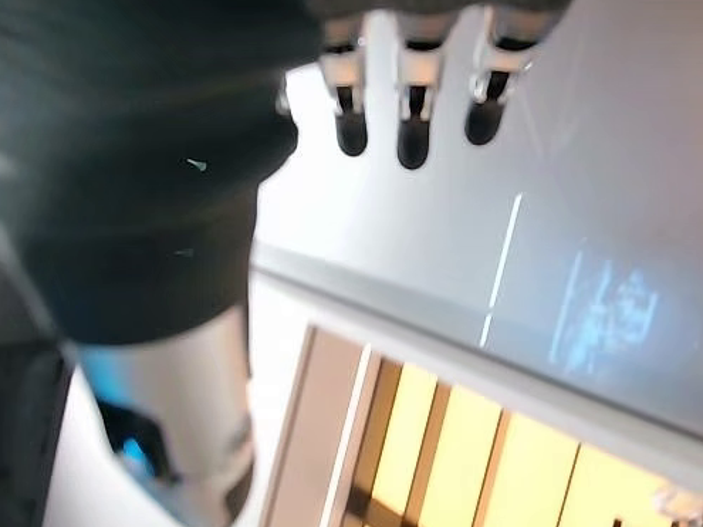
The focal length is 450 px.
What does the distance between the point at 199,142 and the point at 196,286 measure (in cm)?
2.2

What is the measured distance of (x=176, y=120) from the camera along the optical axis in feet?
0.165

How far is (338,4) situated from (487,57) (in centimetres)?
7.9

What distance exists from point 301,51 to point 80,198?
3.2cm

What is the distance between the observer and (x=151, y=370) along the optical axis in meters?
0.075

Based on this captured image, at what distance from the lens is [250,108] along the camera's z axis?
0.054 meters

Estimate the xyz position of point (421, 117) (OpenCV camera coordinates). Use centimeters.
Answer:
(2.7, -5.6, 16.9)

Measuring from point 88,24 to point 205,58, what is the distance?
1.0 centimetres

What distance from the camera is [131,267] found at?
61 millimetres

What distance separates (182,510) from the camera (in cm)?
10.6

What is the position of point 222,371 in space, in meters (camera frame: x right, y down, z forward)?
(-0.023, 0.019, 0.080)

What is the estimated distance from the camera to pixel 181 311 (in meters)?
0.068

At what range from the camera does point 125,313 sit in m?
0.066

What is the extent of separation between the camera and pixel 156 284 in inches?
2.50

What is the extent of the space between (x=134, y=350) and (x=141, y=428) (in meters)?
0.024

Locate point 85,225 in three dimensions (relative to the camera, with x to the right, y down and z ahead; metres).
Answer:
(-0.033, -0.005, 0.055)

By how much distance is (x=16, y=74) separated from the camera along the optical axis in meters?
0.042

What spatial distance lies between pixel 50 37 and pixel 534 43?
0.112 m
